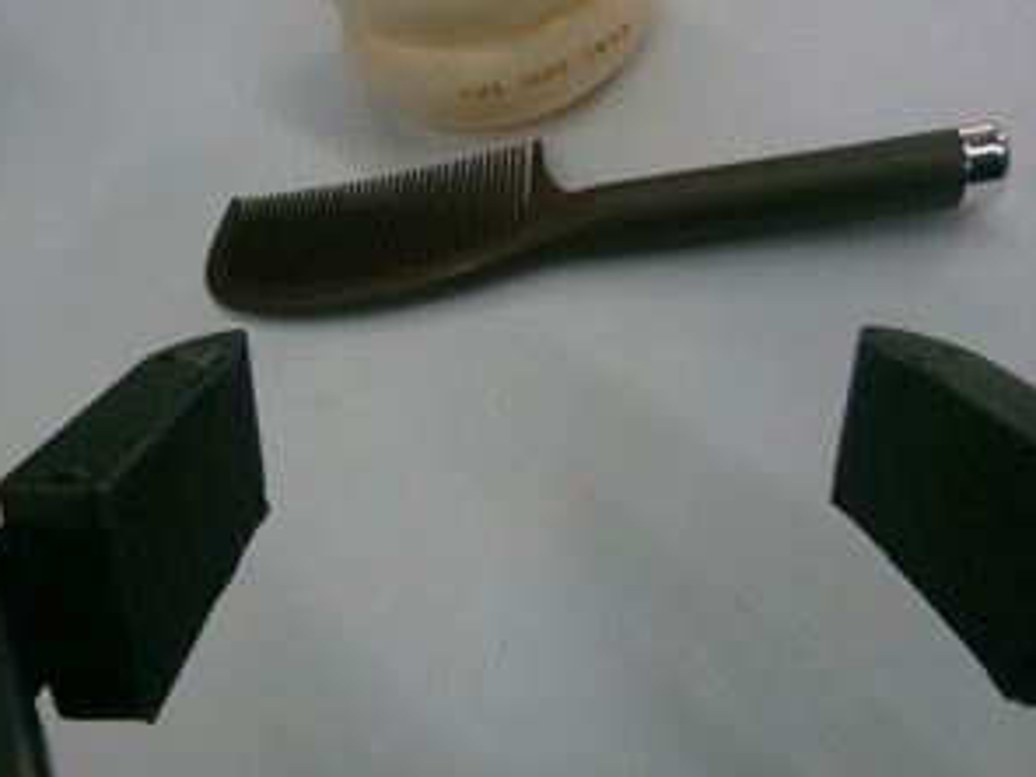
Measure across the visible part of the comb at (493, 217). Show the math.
True size ≈ 21.7 cm
Endpoints: (208, 266), (1002, 131)
Size in pixels = √((1002 − 208)² + (266 − 131)²) = 805 px
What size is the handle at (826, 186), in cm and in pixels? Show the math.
True size ≈ 11.3 cm
Endpoints: (534, 228), (1005, 161)
Size in pixels = √((1005 − 534)² + (228 − 161)²) = 476 px
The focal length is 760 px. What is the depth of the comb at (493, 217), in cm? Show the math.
Depth = focal length × true size ÷ size in pixels = 760 × 21.7 ÷ 805 = 20.5 cm
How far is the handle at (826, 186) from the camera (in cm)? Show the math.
Depth = focal length × true size ÷ size in pixels = 760 × 11.3 ÷ 476 = 18.0 cm
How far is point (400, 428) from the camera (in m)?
0.20
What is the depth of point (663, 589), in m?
0.16
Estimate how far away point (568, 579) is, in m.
0.17
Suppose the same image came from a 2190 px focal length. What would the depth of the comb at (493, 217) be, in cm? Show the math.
Depth = focal length × true size ÷ size in pixels = 2190 × 21.7 ÷ 805 = 59.0 cm
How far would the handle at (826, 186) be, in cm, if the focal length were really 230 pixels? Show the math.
Depth = focal length × true size ÷ size in pixels = 230 × 11.3 ÷ 476 = 5.5 cm
